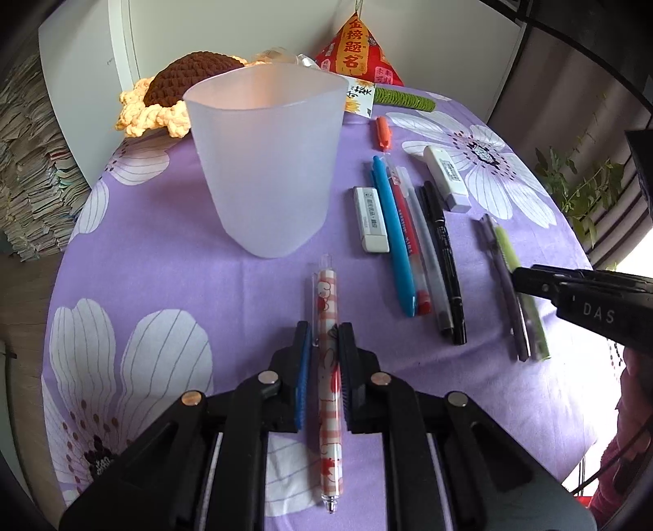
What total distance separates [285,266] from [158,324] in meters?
0.086

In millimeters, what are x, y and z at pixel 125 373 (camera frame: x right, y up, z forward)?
(-117, -61, 99)

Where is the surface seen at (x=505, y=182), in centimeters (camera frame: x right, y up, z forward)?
(21.8, 10.3, 23.7)

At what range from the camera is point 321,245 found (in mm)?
159

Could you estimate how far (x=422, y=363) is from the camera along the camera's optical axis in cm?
12.5

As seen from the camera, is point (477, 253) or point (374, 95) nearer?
point (477, 253)

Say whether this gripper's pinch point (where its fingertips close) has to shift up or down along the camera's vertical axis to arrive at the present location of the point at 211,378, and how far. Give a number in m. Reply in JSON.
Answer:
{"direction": "down", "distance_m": 0.022}

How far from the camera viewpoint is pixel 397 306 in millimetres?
142

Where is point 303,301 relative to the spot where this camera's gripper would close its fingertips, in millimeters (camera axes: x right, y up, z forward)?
(-14, 15, 7)

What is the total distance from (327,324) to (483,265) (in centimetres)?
13.1

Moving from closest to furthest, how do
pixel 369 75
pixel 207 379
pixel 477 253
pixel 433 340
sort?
pixel 207 379, pixel 433 340, pixel 477 253, pixel 369 75

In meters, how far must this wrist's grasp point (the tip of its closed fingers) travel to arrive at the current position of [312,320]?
0.011

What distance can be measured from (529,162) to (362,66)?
2.129 feet

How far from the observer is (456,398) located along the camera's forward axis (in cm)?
6.4

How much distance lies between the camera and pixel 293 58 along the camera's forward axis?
0.693 feet

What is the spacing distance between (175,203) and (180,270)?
0.066 meters

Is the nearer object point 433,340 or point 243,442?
point 243,442

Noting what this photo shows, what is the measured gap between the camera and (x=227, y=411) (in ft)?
0.212

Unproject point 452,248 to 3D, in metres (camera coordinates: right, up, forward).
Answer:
(0.094, 0.013, 0.171)

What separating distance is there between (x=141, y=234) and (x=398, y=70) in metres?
0.681

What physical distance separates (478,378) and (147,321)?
20.2 cm

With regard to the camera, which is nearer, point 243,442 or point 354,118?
point 243,442

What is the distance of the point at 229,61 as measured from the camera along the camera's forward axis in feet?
0.628

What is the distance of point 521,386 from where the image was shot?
118 mm

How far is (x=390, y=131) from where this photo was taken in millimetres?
246

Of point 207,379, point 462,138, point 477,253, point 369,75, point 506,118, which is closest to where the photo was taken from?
point 207,379

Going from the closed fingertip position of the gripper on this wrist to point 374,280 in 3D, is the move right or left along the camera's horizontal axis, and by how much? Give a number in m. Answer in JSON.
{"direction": "right", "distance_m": 0.028}
